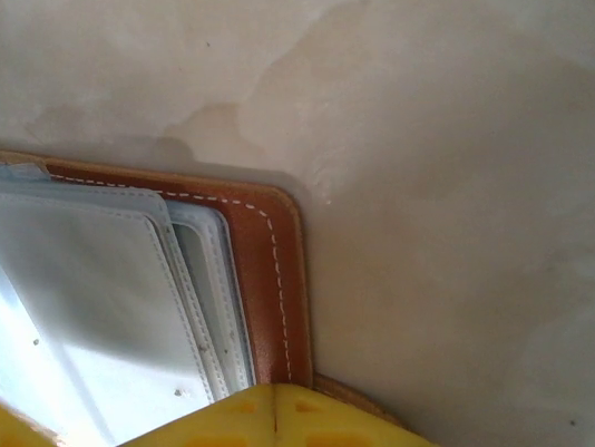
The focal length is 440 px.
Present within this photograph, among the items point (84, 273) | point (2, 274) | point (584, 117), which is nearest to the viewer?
point (584, 117)

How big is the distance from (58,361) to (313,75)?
0.12 metres

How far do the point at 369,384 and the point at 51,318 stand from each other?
3.31 inches

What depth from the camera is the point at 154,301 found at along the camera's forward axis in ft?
0.29

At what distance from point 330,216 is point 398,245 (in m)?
0.01

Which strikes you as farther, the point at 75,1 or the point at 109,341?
the point at 109,341

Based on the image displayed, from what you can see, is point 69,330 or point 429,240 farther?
point 69,330

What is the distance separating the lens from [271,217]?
0.236 ft

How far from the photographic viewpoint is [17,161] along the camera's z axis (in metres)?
0.10

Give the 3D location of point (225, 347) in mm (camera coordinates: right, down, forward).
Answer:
(-15, 25, 89)

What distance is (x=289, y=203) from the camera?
70 millimetres

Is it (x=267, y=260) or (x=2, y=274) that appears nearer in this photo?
(x=267, y=260)

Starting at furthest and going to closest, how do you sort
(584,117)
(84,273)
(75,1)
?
(84,273), (75,1), (584,117)

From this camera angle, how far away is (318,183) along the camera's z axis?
0.219ft

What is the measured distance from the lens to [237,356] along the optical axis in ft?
0.29

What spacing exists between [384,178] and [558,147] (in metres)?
0.02

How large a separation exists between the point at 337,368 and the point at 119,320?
51 millimetres

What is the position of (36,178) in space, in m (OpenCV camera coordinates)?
(-0.059, -0.010, 0.096)

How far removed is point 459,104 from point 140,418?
11.6cm

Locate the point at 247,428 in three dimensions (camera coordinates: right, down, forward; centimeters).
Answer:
(-0.8, 3.3, 6.9)

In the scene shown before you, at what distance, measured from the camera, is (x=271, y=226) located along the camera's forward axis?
0.07 meters

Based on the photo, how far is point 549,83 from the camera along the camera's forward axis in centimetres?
4.8

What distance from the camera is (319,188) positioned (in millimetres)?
67
